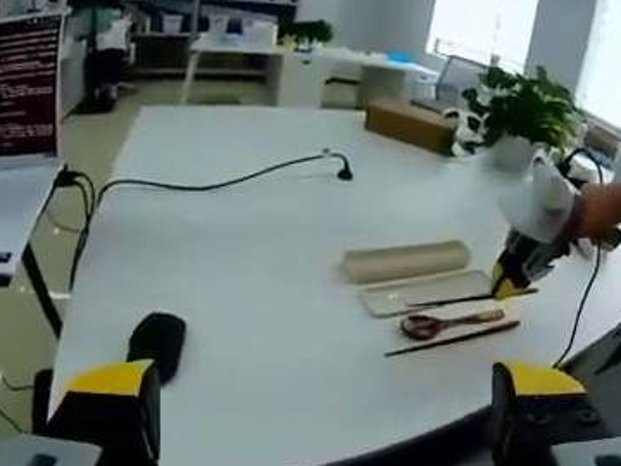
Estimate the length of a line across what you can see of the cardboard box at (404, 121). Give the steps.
True span ≈ 29.5 cm
Opposite edges: (368, 110), (452, 137)
Span in the image = √((452 − 368)² + (137 − 110)²) = 88 px
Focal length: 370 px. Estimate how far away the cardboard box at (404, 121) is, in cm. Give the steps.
Distance from the camera = focal length × true span / span in the image = 370 × 29.5 / 88 = 124.0 cm
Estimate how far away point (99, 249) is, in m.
0.490
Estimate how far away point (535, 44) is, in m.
2.853
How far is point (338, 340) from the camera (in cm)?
44.1
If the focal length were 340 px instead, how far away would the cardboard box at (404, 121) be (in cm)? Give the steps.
Distance from the camera = focal length × true span / span in the image = 340 × 29.5 / 88 = 114.0 cm
